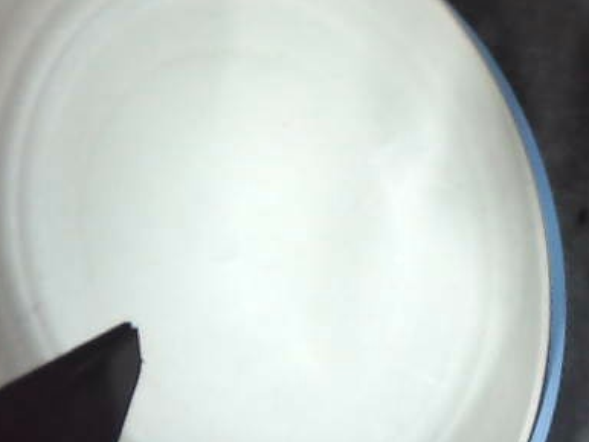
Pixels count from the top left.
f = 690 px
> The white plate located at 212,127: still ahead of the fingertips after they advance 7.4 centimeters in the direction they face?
Yes
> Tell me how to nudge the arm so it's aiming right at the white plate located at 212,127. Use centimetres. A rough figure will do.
You point straight at the white plate located at 212,127 after moving 6 centimeters left and 1 centimeter up.
